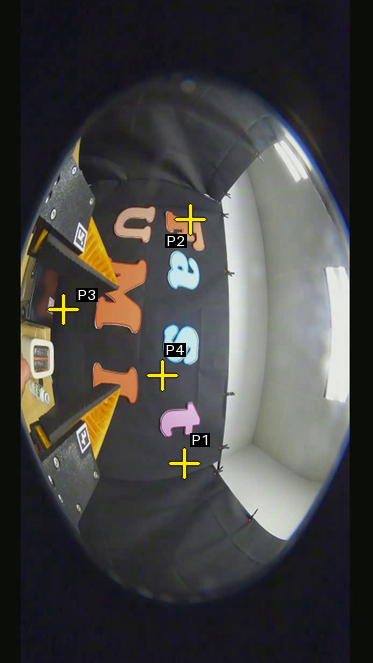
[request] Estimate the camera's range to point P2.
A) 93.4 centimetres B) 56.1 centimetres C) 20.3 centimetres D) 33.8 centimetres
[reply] A
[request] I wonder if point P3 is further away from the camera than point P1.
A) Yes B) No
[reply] B
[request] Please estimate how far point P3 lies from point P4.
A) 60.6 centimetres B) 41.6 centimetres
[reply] A
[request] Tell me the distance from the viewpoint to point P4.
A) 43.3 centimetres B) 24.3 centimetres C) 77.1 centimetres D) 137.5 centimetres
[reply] C
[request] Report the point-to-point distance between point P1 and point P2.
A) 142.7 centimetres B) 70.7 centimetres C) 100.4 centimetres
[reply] A
